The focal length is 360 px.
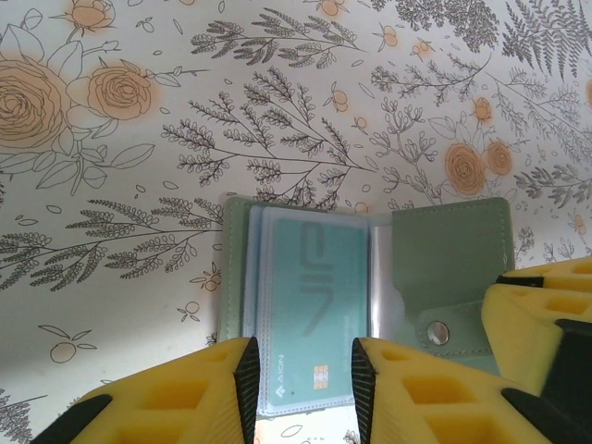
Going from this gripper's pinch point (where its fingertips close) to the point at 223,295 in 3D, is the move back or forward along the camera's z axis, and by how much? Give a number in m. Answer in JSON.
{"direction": "forward", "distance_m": 0.078}

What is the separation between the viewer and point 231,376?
0.233 ft

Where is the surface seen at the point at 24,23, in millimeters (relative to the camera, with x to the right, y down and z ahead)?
(-118, -85, 154)

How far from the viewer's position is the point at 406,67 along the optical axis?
0.25 meters

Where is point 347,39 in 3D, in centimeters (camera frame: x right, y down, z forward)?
(3.1, -11.6, 22.8)

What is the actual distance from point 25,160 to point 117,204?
38mm

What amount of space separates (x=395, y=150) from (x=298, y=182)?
0.07 m

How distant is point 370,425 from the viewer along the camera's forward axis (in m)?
0.08

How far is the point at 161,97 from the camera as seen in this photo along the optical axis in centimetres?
17.4

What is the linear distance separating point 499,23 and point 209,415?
36.3 cm

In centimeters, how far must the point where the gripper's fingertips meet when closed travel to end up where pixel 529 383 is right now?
6.5

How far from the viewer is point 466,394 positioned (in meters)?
0.07

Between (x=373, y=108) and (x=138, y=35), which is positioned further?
(x=373, y=108)

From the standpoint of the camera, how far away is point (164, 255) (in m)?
0.16

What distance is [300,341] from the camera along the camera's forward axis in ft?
0.58

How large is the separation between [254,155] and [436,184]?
5.00 inches

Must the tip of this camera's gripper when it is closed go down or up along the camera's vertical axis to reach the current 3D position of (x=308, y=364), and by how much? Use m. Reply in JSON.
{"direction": "down", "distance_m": 0.035}

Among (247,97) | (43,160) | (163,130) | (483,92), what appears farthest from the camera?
(483,92)

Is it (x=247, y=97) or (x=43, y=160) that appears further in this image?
(x=247, y=97)

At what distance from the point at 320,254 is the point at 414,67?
0.513ft

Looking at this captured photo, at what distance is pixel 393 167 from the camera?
0.749 feet

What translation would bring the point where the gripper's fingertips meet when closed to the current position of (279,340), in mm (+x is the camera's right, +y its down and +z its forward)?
(-11, 23, 80)

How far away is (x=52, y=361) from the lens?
14.1cm

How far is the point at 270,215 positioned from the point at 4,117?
0.12 meters

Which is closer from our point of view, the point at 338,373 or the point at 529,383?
the point at 529,383

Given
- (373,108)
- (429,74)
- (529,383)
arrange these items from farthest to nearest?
(429,74) > (373,108) > (529,383)

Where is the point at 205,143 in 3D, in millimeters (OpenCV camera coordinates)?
(-47, -39, 180)
